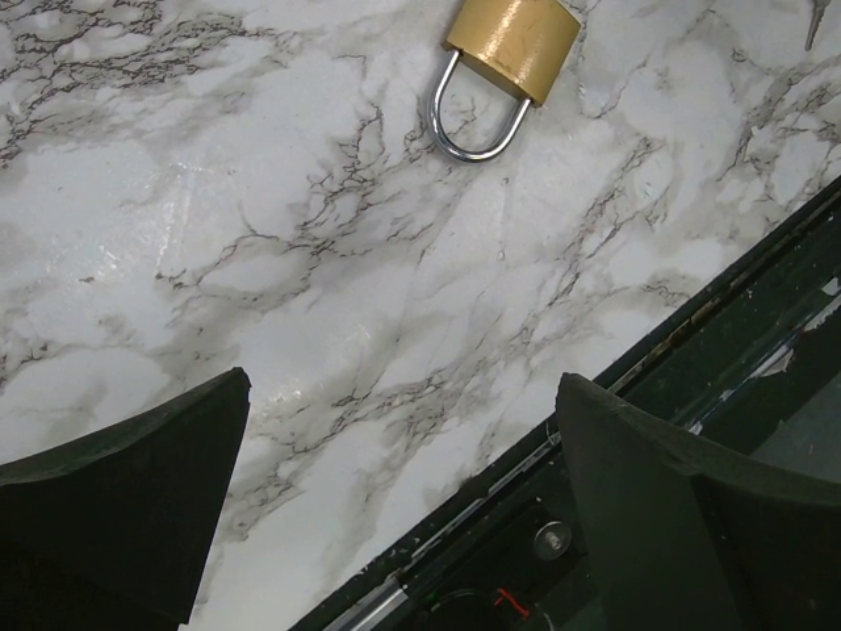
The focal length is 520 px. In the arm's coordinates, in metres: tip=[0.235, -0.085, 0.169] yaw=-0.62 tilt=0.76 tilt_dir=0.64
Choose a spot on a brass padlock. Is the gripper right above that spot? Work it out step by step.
Brass padlock: at (515, 42)
Where the gripper would land: (338, 313)
Gap right in the picture: about 0.096 m
Gap up in the picture: about 0.147 m
Picture right, in the arm's axes = (cos(yaw), sin(yaw)) = (cos(-0.62), sin(-0.62)) = (0.814, -0.581)
Picture up, in the arm's axes = (-sin(yaw), cos(yaw)) = (0.581, 0.814)
Move = gap right * picture right + gap up * picture up = 0.096 * (0.814, -0.581) + 0.147 * (0.581, 0.814) = (0.164, 0.064) m
Target = tip + move = (0.235, -0.085) + (0.164, 0.064) = (0.399, -0.021) m
Distance to move = sqrt(0.164^2 + 0.064^2) = 0.176 m
Lined up (within 0.02 m)? 0.176 >= 0.02, so no
